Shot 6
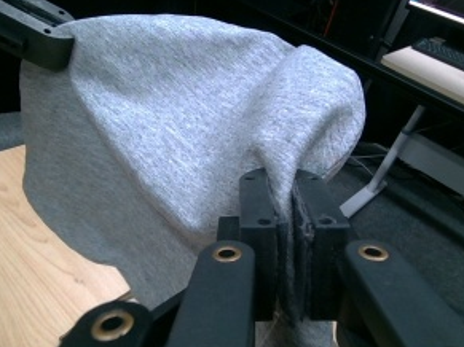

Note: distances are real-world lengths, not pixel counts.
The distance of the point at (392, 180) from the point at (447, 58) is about 85.1 cm.
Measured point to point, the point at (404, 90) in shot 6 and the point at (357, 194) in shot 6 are 81.6 cm apart.
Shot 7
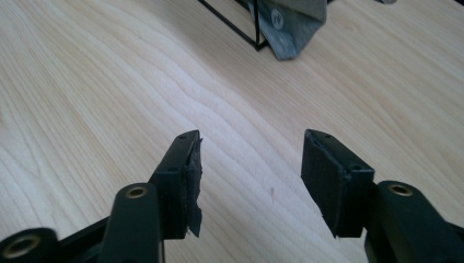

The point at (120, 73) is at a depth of 18.3 cm.
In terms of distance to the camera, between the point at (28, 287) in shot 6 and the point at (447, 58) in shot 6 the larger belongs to the point at (447, 58) in shot 6.
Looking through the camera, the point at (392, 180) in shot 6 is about 185.1 cm away.
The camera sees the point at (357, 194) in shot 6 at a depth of 165.4 cm.
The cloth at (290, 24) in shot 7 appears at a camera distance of 20.2 cm.
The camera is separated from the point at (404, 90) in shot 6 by 92.3 cm.
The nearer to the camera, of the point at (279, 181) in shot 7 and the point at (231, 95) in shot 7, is the point at (279, 181) in shot 7.
